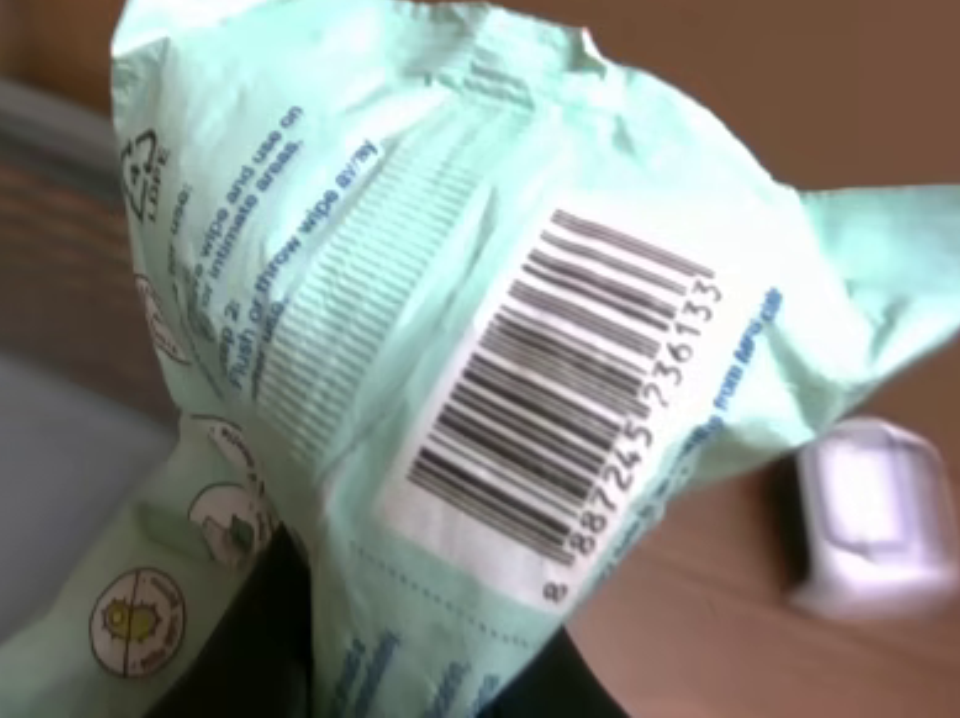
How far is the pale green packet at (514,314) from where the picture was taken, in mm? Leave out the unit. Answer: 68
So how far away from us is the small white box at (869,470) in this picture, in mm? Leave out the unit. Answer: 563
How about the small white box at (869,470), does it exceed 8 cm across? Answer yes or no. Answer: Yes.
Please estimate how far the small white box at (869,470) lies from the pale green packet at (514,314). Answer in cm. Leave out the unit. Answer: 61.1
